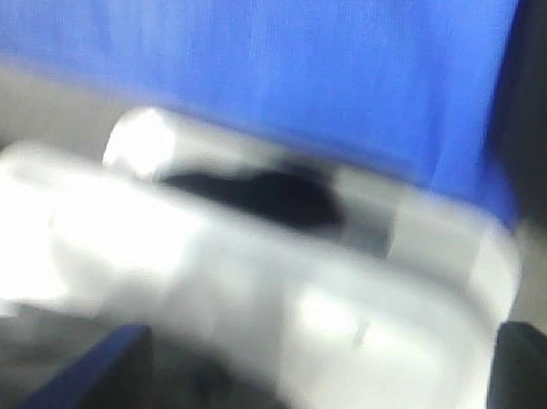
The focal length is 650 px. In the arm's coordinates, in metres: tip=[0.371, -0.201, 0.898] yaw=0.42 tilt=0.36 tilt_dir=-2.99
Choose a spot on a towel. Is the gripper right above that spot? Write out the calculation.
Towel: pixel (269, 28)
Spot straight below the gripper: (444, 184)
Gap right in the image ≈ -0.073 m
Gap up in the image ≈ 0.059 m
Image right, in the arm's axes = (cos(yaw), sin(yaw)) = (cos(0.42), sin(0.42)) = (0.913, 0.408)
Image up, in the arm's axes = (-sin(yaw), cos(yaw)) = (-0.408, 0.913)
Move = gap right × image right + gap up × image up = -0.073 × (0.913, 0.408) + 0.059 × (-0.408, 0.913) = (-0.091, 0.024) m
Target = tip + move = (0.371, -0.201) + (-0.091, 0.024) = (0.280, -0.177) m
Length of the move = √((-0.091)² + 0.024²) = 0.094 m
Lined up (within 0.02 m)? 0.094 ≥ 0.02, so no
